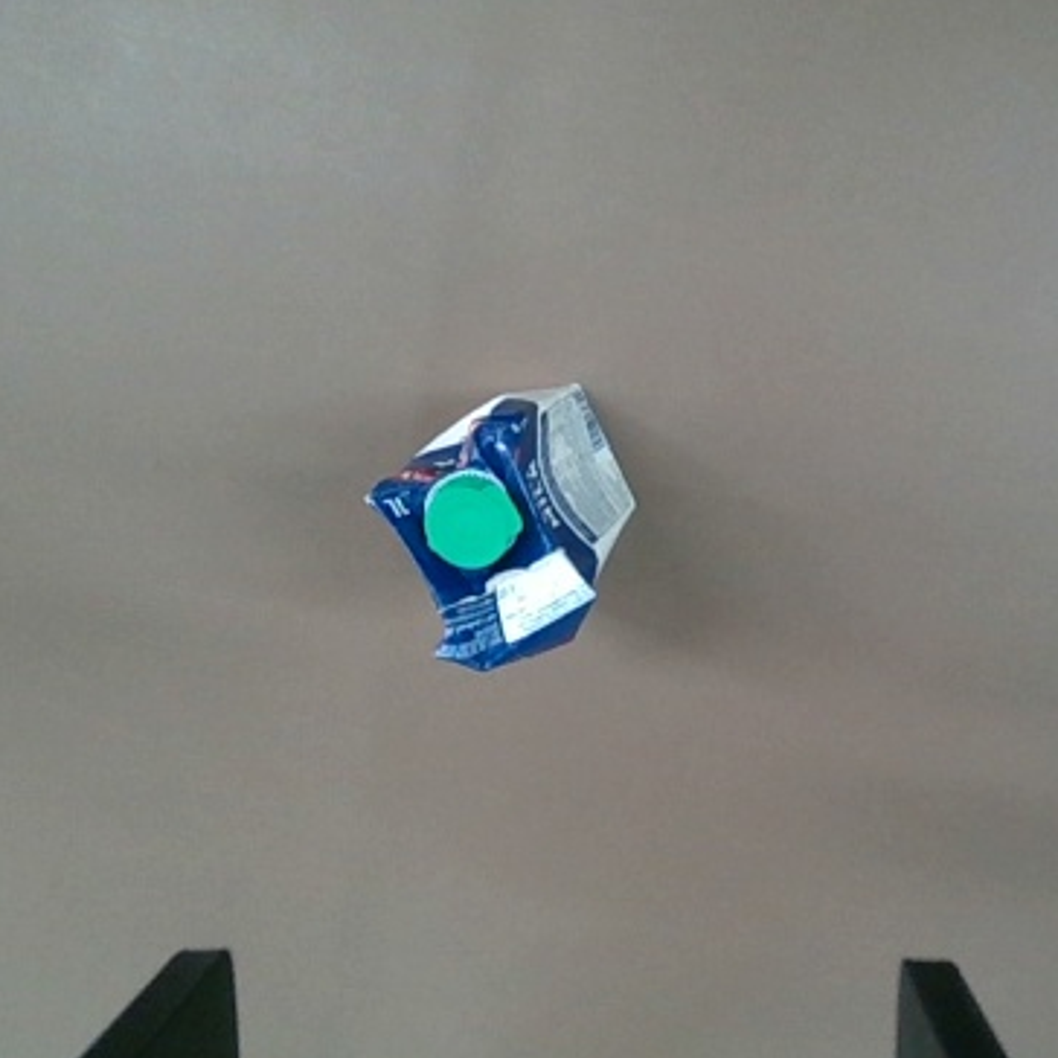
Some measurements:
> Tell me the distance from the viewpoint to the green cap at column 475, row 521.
Roughly 38.9 centimetres from the viewpoint.
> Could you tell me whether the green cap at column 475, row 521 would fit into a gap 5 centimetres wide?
yep
